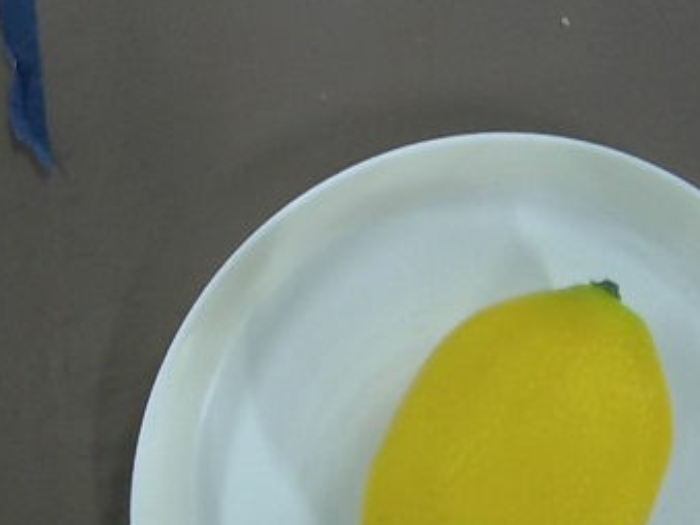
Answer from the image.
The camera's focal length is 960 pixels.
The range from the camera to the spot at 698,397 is 0.265m.
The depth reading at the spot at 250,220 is 0.264m.
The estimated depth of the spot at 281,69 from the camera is 0.265m.
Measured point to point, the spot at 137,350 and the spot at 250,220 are 0.047m apart.
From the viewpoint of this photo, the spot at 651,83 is 0.270m away.
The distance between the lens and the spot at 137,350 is 0.262m.
